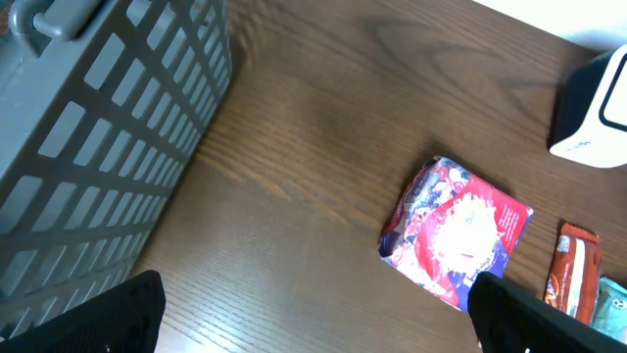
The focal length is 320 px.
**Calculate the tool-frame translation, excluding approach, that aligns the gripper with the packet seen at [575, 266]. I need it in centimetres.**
30.5 centimetres right / 18.4 centimetres down.

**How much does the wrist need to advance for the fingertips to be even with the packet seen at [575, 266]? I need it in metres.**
0.216 metres.

